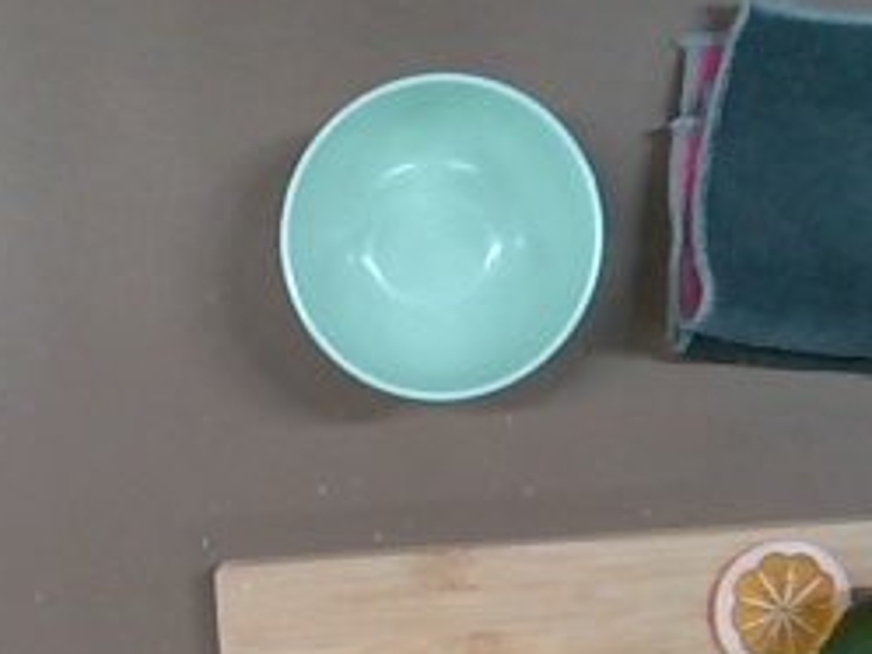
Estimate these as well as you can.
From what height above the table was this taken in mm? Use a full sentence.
The camera is 573 millimeters above the table.
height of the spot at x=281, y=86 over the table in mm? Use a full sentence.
Measured up from the table, the spot at x=281, y=86 is at 0 millimeters.
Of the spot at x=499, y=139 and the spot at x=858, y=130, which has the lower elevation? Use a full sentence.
The one that's lower is the spot at x=858, y=130.
